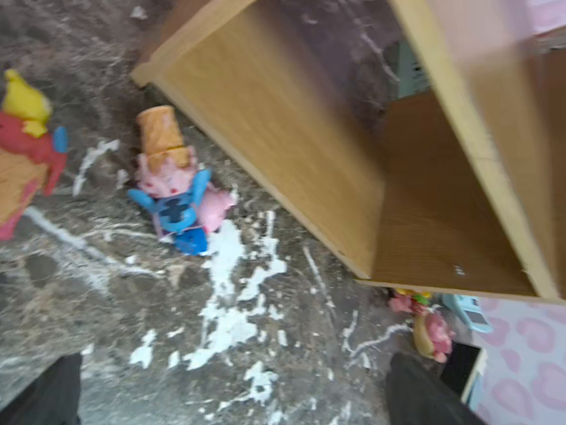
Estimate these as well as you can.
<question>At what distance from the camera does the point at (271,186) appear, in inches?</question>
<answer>11.2 inches</answer>
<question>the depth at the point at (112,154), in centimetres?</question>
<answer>20.0 centimetres</answer>
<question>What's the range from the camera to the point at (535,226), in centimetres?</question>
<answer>25.0 centimetres</answer>
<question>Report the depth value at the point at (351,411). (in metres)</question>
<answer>0.387 metres</answer>
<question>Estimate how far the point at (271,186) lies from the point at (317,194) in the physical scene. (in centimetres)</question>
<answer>6.1 centimetres</answer>
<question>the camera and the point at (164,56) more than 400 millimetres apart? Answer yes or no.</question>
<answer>no</answer>
